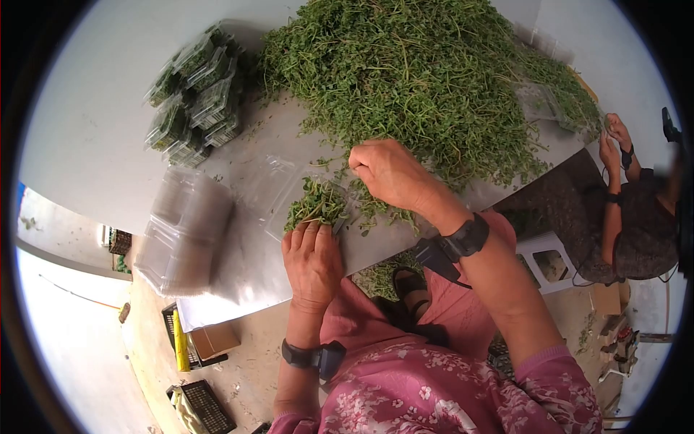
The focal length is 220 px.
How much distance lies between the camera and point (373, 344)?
1.286 feet

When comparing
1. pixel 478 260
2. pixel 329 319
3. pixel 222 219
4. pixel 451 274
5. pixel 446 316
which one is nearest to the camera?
pixel 478 260

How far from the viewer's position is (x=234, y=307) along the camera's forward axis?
0.37m

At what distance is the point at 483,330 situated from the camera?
0.31 meters

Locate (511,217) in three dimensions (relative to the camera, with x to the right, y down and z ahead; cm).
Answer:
(90.0, -3.3, 105.3)

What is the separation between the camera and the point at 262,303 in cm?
36.0

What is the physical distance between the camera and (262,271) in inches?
14.89

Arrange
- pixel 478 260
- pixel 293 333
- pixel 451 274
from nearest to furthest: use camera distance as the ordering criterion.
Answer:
pixel 478 260 → pixel 451 274 → pixel 293 333

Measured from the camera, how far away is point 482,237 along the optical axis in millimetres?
228

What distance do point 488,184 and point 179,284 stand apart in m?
0.59

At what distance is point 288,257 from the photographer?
31.3cm

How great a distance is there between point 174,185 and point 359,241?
0.40m

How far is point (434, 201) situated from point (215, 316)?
1.516ft

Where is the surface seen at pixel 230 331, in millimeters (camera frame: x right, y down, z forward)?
(-798, 689, 1139)

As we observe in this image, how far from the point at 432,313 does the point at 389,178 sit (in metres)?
0.27

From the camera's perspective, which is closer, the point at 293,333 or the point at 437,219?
the point at 437,219

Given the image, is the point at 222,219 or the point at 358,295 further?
the point at 358,295

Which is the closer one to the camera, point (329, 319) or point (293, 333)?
point (293, 333)

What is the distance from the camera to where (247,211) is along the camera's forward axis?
40.7cm

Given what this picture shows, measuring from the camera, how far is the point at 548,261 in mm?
948

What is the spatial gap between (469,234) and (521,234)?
1069 millimetres

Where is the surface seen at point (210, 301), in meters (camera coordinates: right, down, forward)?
(-0.305, 0.164, 0.377)

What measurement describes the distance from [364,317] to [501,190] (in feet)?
1.31
